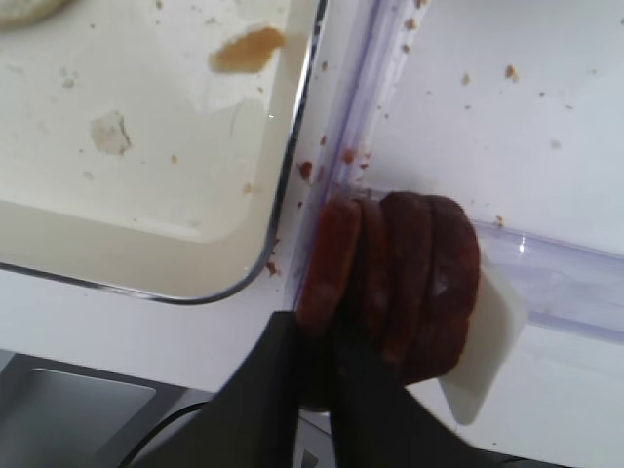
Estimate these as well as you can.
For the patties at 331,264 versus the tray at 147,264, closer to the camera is the patties.
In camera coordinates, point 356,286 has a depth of 112 millimeters.
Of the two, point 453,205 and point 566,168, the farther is point 566,168.
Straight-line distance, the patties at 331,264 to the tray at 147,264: 80 millimeters.
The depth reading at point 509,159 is 159 millimeters.
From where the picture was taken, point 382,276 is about 112 millimeters away.
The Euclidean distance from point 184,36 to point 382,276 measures 92 millimeters.
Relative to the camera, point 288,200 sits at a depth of 166 millimeters.
